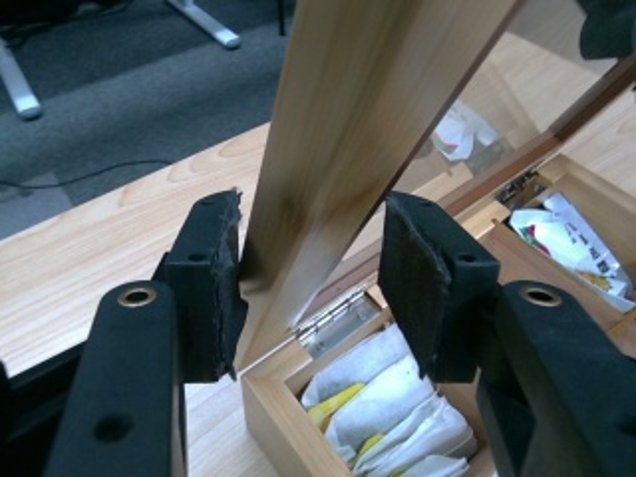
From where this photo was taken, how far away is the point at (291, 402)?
Approximately 6 inches.

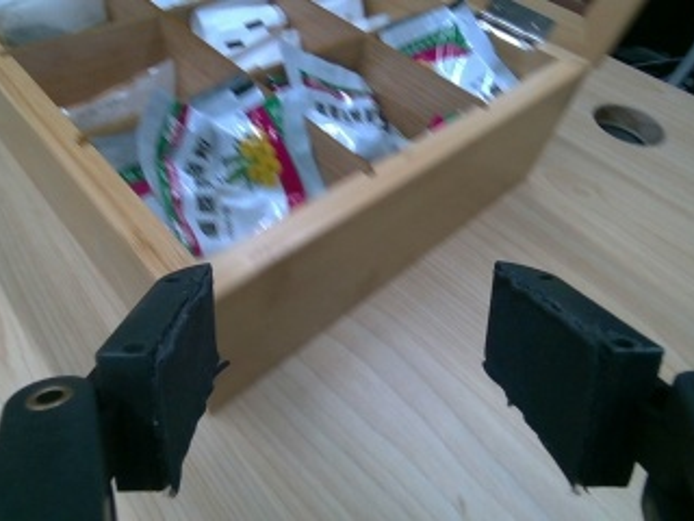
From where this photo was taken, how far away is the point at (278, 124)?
Approximately 7 inches.

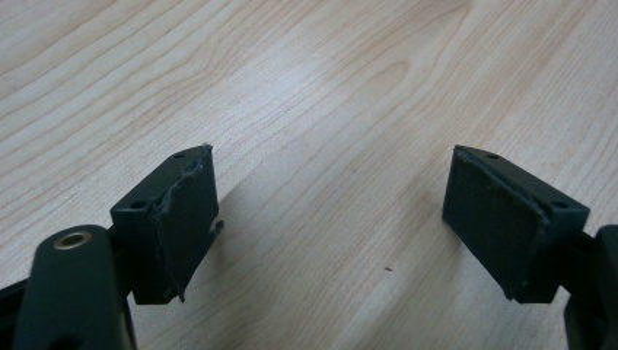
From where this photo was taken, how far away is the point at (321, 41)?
Approximately 5 inches.

